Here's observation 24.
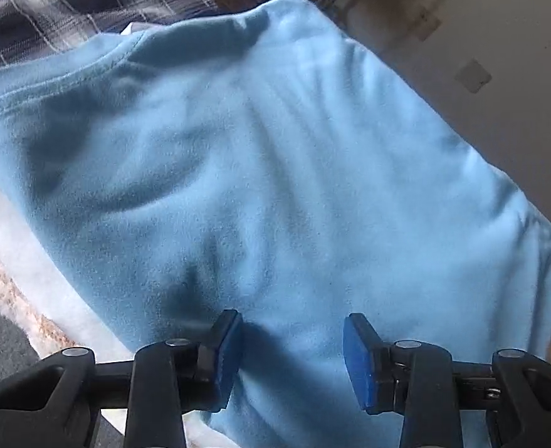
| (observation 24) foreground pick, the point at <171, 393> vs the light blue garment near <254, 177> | The point at <171, 393> |
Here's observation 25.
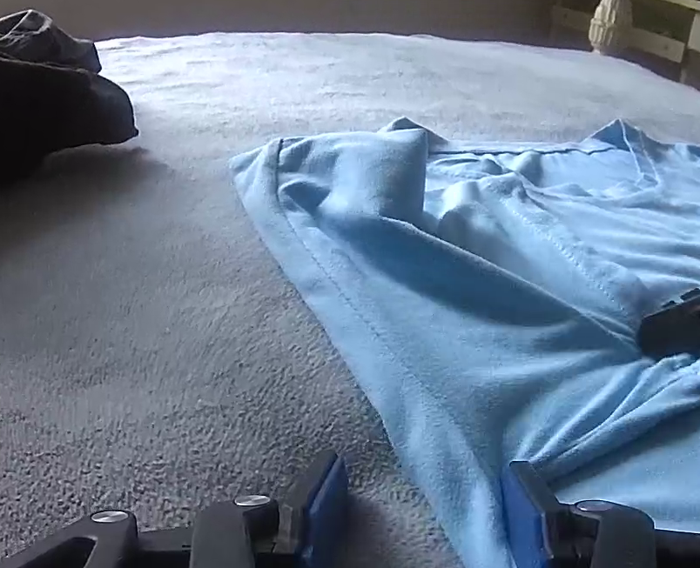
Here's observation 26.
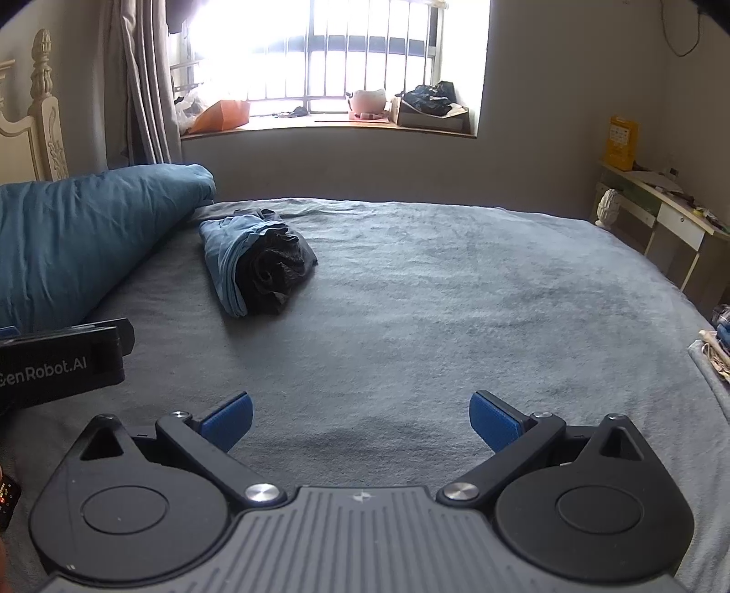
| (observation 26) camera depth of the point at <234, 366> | 16.4 inches |
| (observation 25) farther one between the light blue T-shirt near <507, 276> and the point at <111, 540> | The light blue T-shirt near <507, 276> |
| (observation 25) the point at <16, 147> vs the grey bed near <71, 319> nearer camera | The grey bed near <71, 319> |
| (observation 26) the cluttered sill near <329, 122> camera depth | 56.4 inches |
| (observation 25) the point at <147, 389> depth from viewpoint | 7.2 inches |
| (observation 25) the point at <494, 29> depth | 66.0 inches |
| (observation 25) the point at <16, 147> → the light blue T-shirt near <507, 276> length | 9.4 inches |
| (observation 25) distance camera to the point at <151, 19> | 50.7 inches |
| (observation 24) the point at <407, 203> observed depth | 7.8 inches |
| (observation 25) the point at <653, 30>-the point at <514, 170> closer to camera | The point at <514, 170> |
